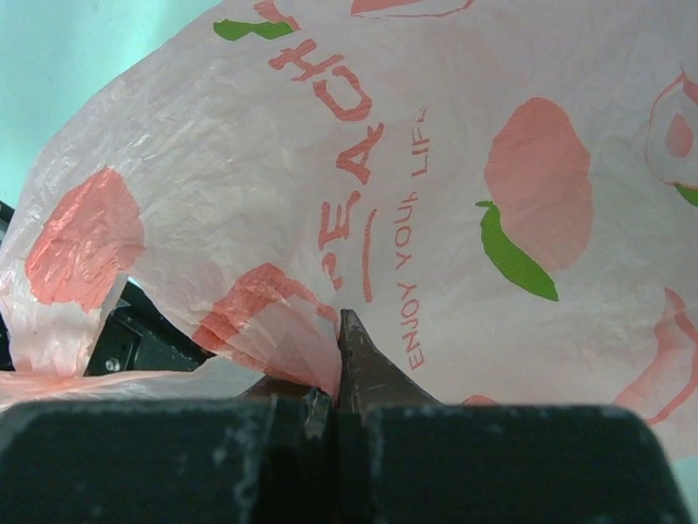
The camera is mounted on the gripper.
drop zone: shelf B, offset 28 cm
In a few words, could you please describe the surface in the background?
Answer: A plain, pale blue-green surface
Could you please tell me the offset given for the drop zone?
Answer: The offset given for the drop zone is 28 cm.
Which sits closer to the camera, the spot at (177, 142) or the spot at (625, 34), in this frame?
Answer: The spot at (177, 142) is closest.
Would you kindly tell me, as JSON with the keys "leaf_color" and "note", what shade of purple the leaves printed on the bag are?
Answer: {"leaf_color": "green", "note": "The printed leaves are green, not purple."}
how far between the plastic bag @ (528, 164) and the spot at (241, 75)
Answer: About 18.2 centimeters, straight-line.
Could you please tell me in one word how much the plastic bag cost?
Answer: Unknown
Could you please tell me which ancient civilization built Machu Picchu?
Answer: Machu Picchu was built by the Inca civilization in the 15th century.
